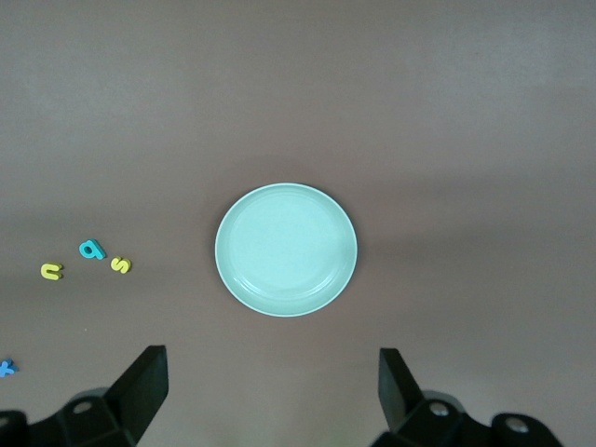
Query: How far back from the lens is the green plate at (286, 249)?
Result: 52.8 centimeters.
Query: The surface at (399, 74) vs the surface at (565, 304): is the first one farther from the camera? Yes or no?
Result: No.
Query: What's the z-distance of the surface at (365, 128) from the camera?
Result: 48.7 centimeters.
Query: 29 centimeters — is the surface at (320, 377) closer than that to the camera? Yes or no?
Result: No.
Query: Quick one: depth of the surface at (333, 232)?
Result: 52.2 centimeters.
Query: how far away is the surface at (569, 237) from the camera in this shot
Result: 54.3 centimeters.
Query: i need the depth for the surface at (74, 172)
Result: 48.7 centimeters.
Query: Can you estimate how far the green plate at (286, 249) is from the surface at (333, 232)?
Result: 7.3 centimeters.
